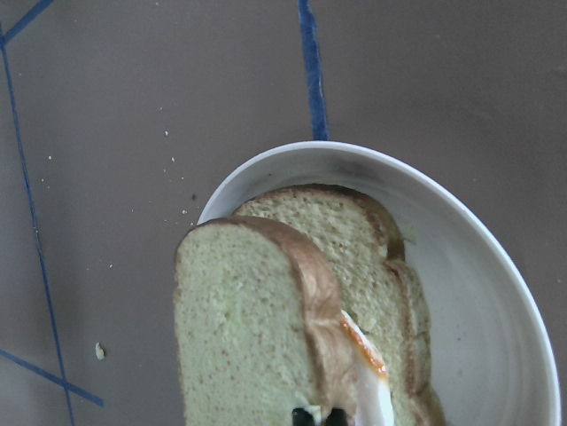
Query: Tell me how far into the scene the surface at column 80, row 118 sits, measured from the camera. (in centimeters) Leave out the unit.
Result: 37.3
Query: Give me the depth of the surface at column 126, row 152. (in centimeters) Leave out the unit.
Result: 33.4
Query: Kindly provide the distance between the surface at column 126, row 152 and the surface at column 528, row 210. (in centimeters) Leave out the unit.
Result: 28.8
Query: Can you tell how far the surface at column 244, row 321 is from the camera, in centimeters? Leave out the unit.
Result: 16.1
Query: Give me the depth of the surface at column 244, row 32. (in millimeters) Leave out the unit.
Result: 238
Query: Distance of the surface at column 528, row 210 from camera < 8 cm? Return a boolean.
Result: false
